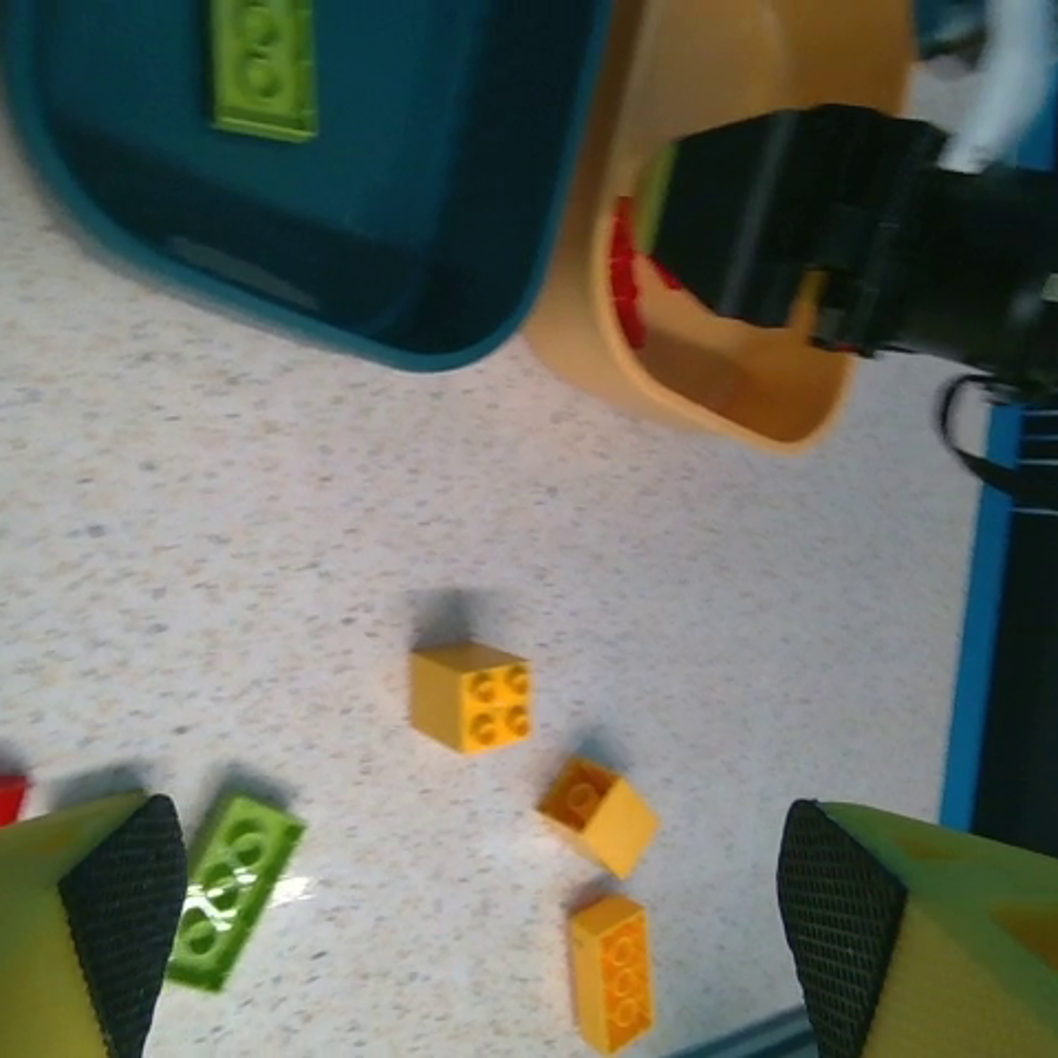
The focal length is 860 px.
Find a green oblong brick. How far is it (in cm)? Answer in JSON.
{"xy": [263, 62], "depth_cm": 27.6}
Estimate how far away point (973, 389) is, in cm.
58.7
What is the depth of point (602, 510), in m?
0.397
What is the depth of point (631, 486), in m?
0.406
